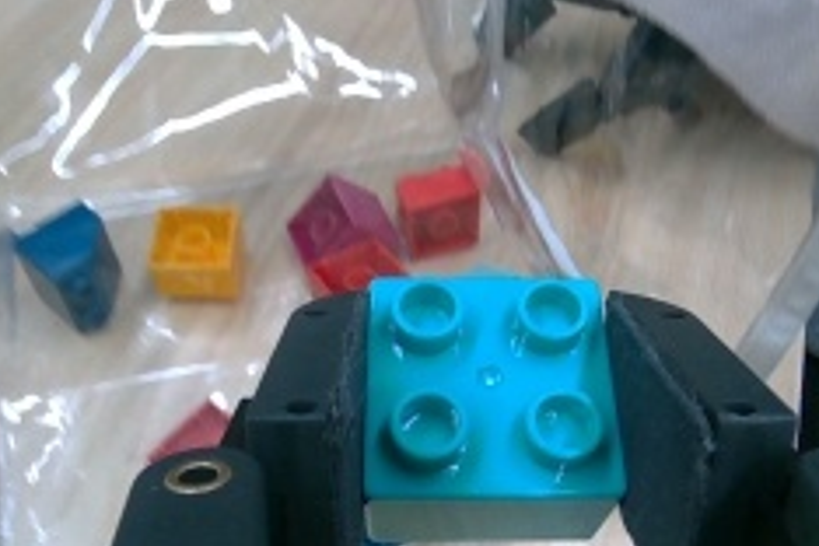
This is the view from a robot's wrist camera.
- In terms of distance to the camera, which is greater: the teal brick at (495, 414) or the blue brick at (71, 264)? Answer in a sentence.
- Of the teal brick at (495, 414) and the blue brick at (71, 264), the more distant from the viewpoint is the blue brick.
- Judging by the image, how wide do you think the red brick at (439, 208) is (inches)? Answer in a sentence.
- From the image, the width of the red brick at (439, 208) is estimated at 1.4 inches.
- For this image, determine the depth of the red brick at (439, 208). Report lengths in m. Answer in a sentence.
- Relative to the camera, the red brick at (439, 208) sits at a depth of 0.308 meters.
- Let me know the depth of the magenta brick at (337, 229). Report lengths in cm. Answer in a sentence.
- The camera is separated from the magenta brick at (337, 229) by 30.9 centimeters.
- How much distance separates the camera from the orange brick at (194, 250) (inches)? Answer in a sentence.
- The orange brick at (194, 250) has a depth from the camera of 11.8 inches.
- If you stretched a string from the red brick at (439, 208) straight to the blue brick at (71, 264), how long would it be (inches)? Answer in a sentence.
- The direct distance between the red brick at (439, 208) and the blue brick at (71, 264) works out to 5.5 inches.
